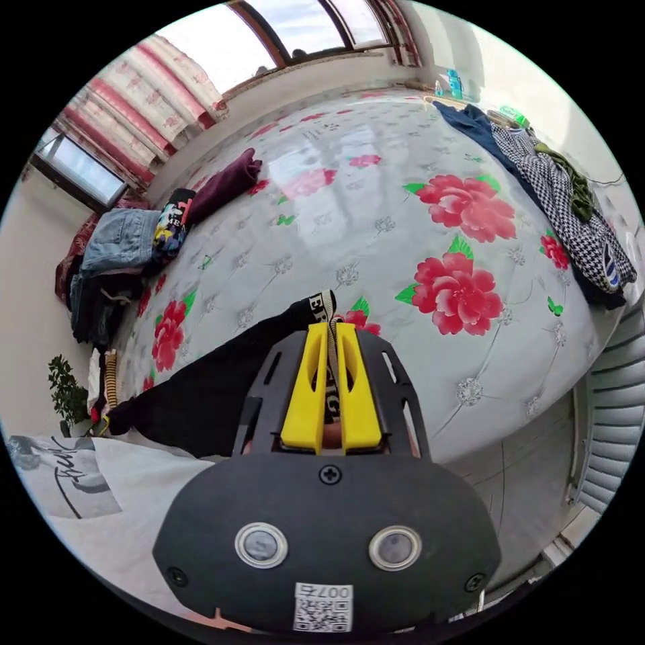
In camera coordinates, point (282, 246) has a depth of 366 millimeters.
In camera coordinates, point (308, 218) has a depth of 369 millimeters.
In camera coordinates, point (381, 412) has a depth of 67 millimeters.
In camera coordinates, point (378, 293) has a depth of 274 millimeters.
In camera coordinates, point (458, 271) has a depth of 240 millimeters.
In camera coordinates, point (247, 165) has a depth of 471 millimeters.
